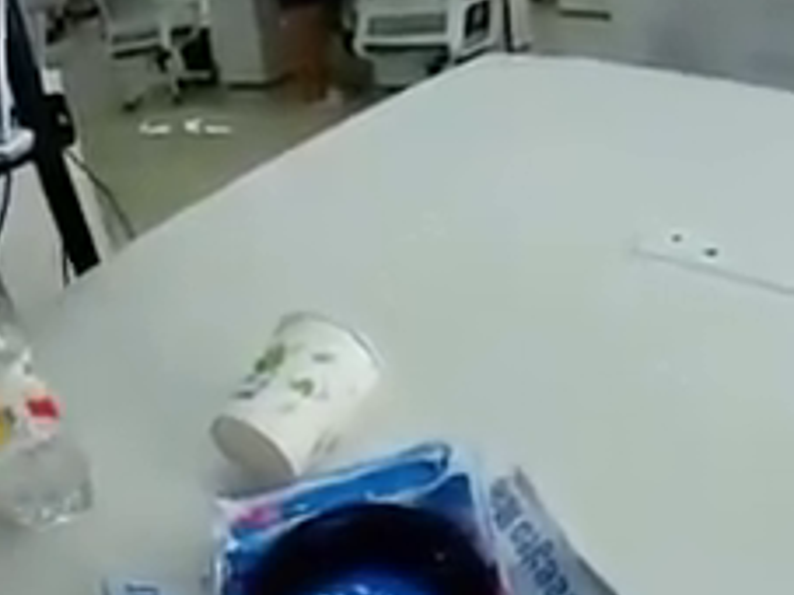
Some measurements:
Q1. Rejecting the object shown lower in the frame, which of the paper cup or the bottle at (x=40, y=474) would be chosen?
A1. the paper cup

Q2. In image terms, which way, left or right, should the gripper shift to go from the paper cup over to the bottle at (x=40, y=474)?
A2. left

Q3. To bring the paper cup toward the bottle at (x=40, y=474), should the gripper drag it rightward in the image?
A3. no

